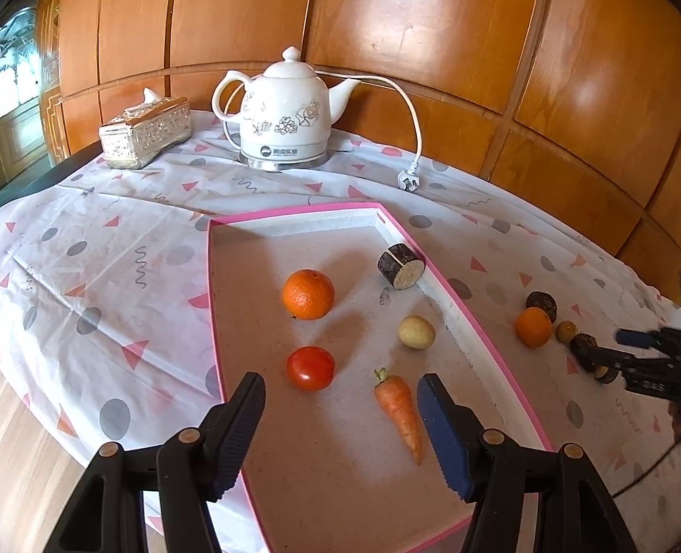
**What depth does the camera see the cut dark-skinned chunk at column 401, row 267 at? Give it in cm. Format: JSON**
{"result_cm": 24.1}

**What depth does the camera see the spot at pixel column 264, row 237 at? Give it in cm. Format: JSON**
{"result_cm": 28.7}

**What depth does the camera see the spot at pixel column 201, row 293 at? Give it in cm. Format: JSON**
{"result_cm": 22.9}

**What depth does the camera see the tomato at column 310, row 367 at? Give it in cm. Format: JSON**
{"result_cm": 17.0}

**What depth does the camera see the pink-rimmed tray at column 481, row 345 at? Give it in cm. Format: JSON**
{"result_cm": 20.1}

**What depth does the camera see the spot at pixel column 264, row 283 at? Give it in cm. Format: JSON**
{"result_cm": 24.4}

